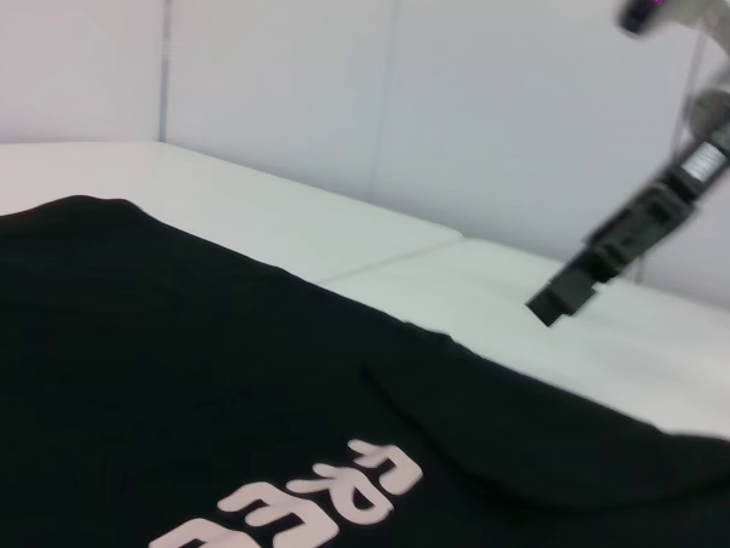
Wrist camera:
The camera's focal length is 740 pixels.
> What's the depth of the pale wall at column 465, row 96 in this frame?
approximately 89.6 cm
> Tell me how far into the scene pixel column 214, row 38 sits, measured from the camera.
approximately 105.6 cm
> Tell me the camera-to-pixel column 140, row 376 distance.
approximately 43.9 cm
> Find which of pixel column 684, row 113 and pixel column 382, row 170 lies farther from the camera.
pixel column 382, row 170
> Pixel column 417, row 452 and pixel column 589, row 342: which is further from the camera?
pixel column 589, row 342
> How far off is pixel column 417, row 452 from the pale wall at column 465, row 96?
approximately 58.8 cm
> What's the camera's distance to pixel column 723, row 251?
approximately 79.0 cm
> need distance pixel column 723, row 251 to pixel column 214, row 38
approximately 72.0 cm
